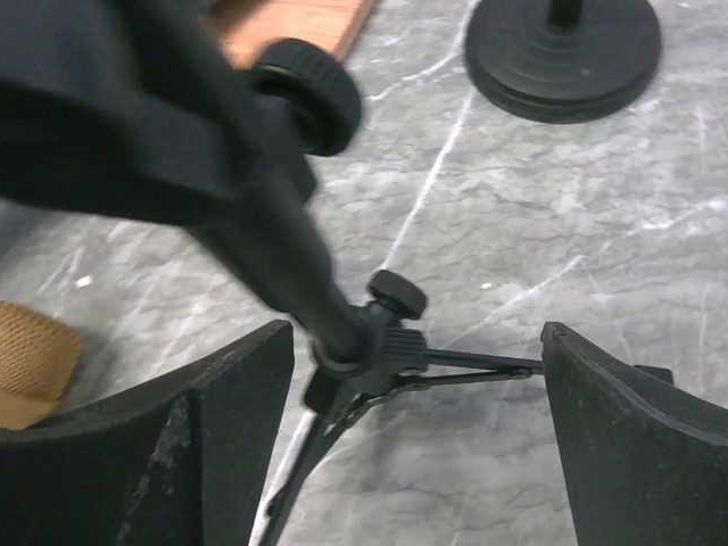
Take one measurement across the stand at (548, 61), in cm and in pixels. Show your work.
Real size ≈ 10.2 cm
Opposite edges: (465, 61), (658, 61)
Apparent size = 658 - 465 = 193 px
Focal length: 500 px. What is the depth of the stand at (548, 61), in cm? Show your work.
Depth = focal length × real size / apparent size = 500 × 10.2 / 193 = 26.4 cm
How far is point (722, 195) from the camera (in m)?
0.236
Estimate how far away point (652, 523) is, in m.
0.074
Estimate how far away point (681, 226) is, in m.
0.231
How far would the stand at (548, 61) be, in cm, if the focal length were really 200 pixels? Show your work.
Depth = focal length × real size / apparent size = 200 × 10.2 / 193 = 10.6 cm
